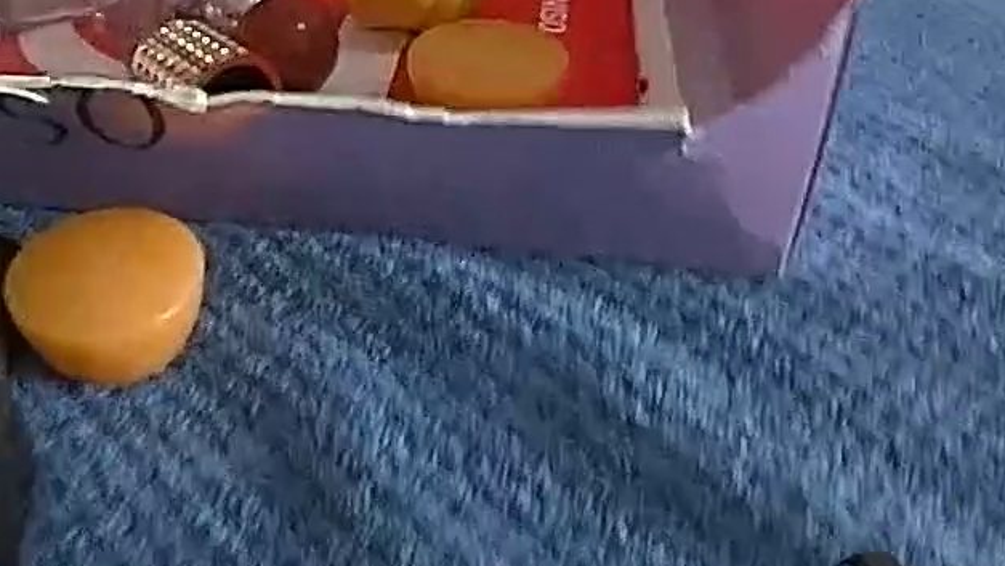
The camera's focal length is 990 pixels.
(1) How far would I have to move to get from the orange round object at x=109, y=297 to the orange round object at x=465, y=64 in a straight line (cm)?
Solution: Approximately 9.9 centimetres.
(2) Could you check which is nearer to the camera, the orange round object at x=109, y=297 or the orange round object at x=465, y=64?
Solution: The orange round object at x=109, y=297.
